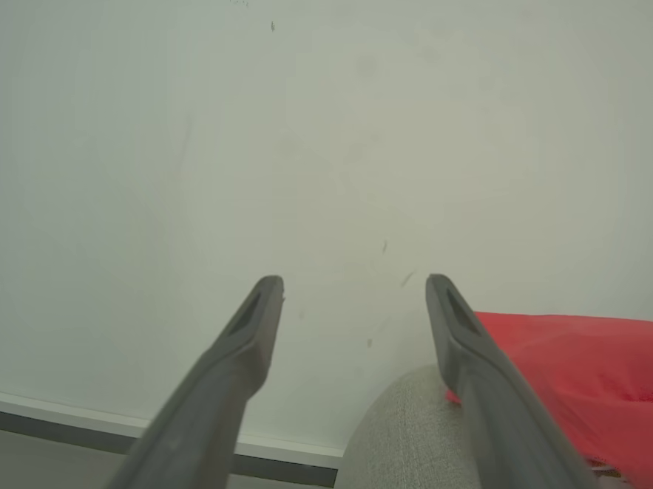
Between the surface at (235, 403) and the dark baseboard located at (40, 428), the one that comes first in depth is the surface at (235, 403).
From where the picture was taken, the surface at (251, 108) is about 39 centimetres away.
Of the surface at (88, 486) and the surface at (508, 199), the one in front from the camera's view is the surface at (508, 199).
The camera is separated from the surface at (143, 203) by 43 centimetres.
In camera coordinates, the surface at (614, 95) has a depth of 33 centimetres.
